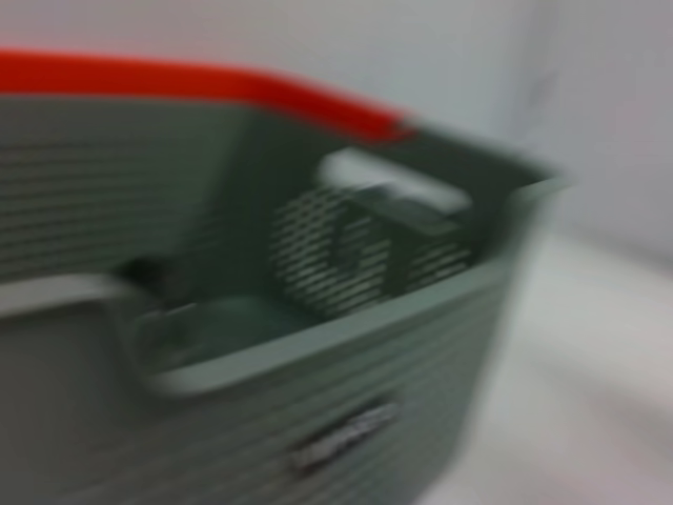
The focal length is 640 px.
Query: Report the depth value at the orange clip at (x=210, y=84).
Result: around 43.2 centimeters
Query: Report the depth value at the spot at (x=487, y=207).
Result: around 40.3 centimeters
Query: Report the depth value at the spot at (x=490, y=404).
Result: around 45.3 centimeters
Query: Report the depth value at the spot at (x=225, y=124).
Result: around 45.1 centimeters
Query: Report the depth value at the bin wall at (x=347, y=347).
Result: around 21.8 centimeters
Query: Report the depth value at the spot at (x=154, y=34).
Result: around 40.4 centimeters
